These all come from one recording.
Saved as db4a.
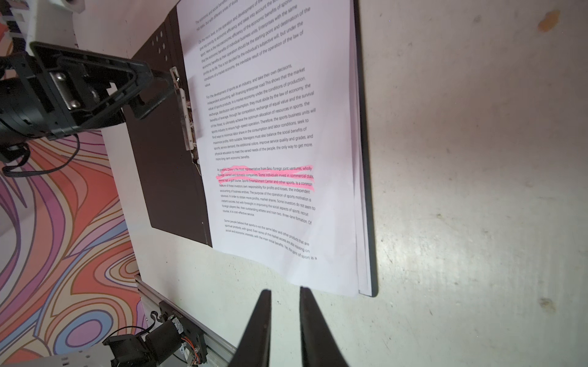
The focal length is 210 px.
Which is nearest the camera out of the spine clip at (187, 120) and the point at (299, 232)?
the point at (299, 232)
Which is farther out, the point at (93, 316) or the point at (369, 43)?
the point at (93, 316)
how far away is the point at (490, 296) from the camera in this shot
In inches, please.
roughly 5.0 in
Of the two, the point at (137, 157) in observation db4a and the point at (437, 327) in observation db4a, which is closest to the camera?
the point at (437, 327) in observation db4a
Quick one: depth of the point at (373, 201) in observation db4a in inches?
roughly 6.3 in
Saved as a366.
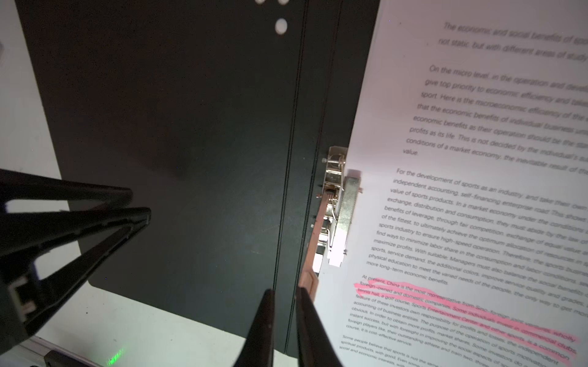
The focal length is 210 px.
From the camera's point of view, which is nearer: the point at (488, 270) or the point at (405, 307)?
the point at (488, 270)
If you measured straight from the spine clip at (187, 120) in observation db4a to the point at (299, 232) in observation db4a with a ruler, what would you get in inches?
roughly 8.3 in
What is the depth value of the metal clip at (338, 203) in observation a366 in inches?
roughly 6.1 in
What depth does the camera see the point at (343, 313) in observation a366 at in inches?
roughly 7.2 in
